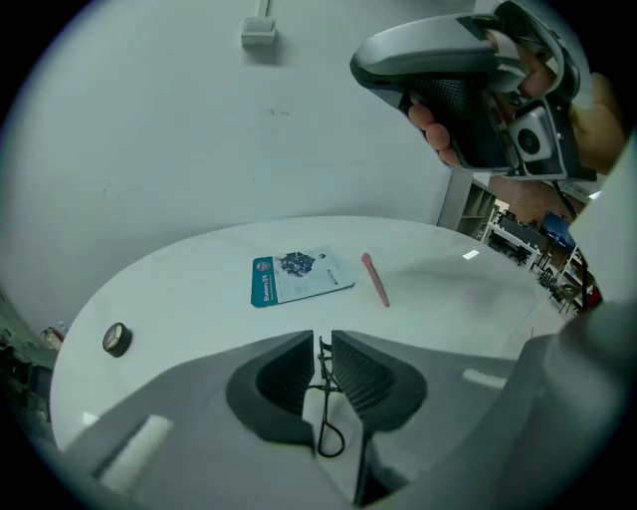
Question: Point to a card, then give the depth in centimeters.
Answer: (299, 277), 23.0cm

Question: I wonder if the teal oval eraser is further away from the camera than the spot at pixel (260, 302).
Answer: The camera can't see the teal oval eraser from here.

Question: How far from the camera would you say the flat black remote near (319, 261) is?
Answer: I don't see a flat black remote.

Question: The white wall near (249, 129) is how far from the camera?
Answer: 30.2cm

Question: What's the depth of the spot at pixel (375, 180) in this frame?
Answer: 51.4cm

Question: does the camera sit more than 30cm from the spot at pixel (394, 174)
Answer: yes

